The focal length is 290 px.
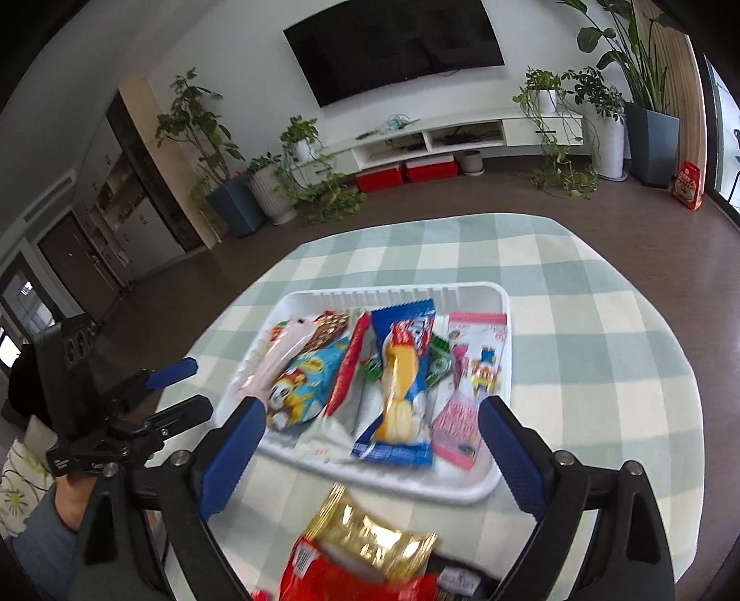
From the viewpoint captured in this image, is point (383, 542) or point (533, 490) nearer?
point (533, 490)

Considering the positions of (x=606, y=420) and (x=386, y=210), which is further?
(x=386, y=210)

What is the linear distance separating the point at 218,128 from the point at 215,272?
1307mm

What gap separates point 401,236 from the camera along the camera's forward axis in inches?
16.21

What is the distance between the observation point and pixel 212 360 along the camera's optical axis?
38.1cm

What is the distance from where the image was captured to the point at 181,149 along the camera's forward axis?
2026mm

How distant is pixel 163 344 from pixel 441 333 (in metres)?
2.084

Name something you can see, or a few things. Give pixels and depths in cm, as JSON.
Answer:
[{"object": "pink cartoon packet", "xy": [477, 379], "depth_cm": 18.9}, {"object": "white tray", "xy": [463, 493], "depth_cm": 14.2}, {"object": "blue cake bar", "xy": [403, 384], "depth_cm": 19.7}, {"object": "pale pink packet", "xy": [278, 356], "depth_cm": 27.6}]

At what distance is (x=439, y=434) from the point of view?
0.610 ft

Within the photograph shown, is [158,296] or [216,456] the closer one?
[216,456]

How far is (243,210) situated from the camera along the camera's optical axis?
2101mm

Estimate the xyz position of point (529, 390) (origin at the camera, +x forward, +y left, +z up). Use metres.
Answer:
(0.199, -0.128, -0.056)

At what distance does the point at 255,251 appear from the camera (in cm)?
198.8

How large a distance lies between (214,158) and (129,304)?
2.659 meters

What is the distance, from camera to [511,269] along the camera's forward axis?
295mm

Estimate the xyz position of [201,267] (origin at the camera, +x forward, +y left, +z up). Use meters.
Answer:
(2.328, 1.619, 0.506)

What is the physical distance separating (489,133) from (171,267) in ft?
12.010

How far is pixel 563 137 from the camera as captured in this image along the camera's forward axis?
43.59 inches
